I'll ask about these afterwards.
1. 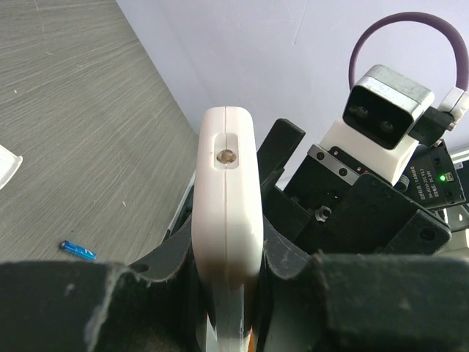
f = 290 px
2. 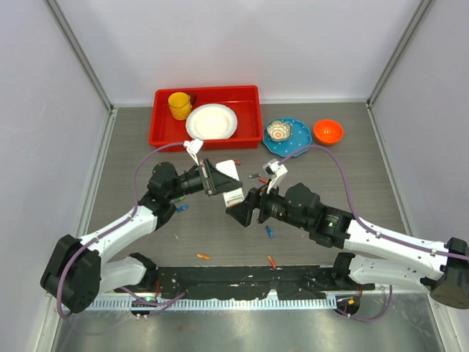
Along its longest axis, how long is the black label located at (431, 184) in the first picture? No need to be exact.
about 1 inch

